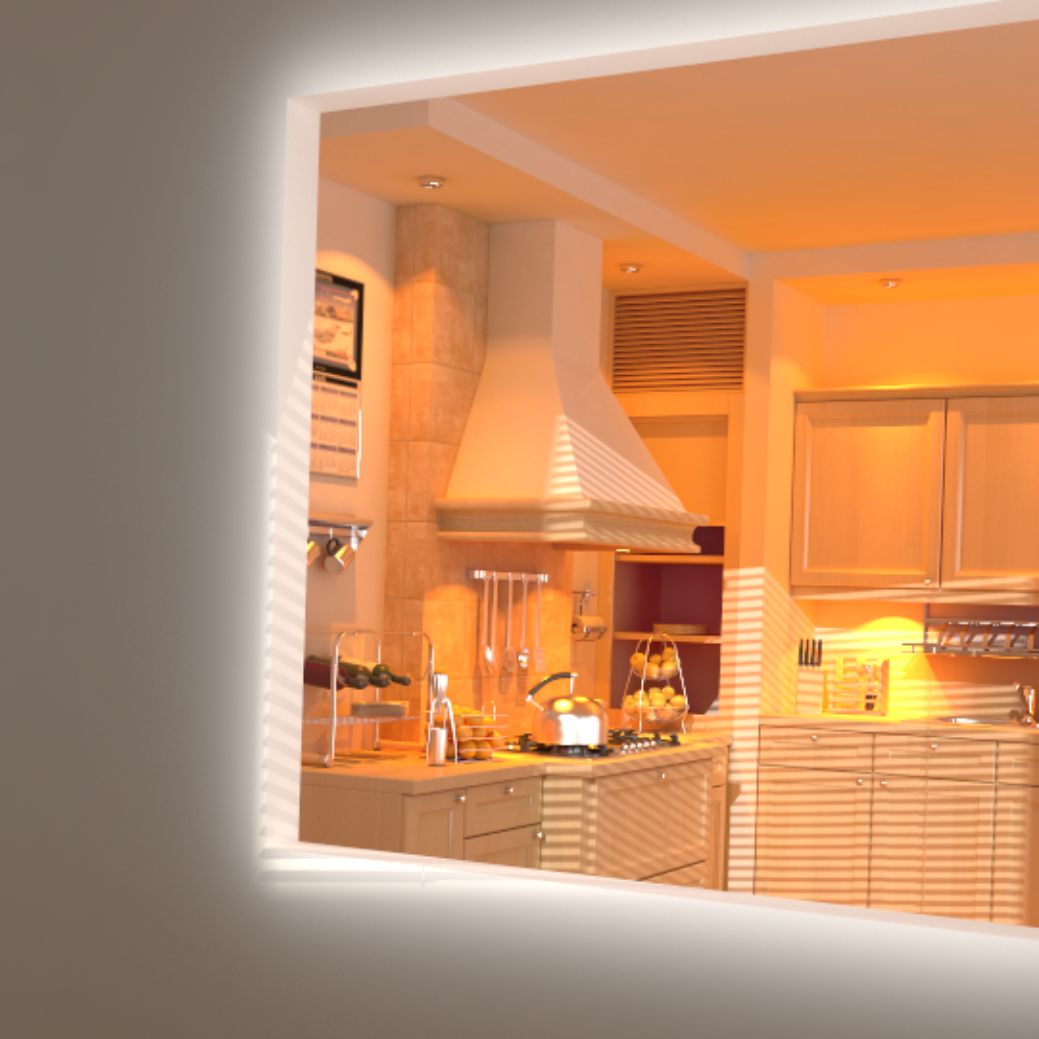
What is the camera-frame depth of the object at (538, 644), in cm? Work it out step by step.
Edges: (542, 574), (540, 671)
Physical span parallel to the image plane ~ 33.8 cm
Span in pixels = sqrt((542 - 540)**2 + (671 - 574)**2) = 97 px
Focal length ~ 1700 px
Distance from the camera = focal length * physical span / span in pixels = 1700 * 33.8 / 97 = 592.4 cm
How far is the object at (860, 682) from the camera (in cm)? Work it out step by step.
Edges: (825, 686), (888, 686)
Physical span parallel to the image plane ~ 24.7 cm
Span in pixels = 888 - 825 = 63 px
Distance from the camera = focal length * physical span / span in pixels = 1700 * 24.7 / 63 = 666.5 cm
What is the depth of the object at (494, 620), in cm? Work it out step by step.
Edges: (495, 578), (492, 663)
Physical span parallel to the image plane ~ 28.5 cm
Span in pixels = sqrt((495 - 492)**2 + (663 - 578)**2) = 85 px
Distance from the camera = focal length * physical span / span in pixels = 1700 * 28.5 / 85 = 570.0 cm
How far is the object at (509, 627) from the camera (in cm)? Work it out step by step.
Edges: (511, 579), (511, 670)
Physical span parallel to the image plane ~ 30.8 cm
Span in pixels = 670 - 579 = 91 px
Distance from the camera = focal length * physical span / span in pixels = 1700 * 30.8 / 91 = 575.4 cm
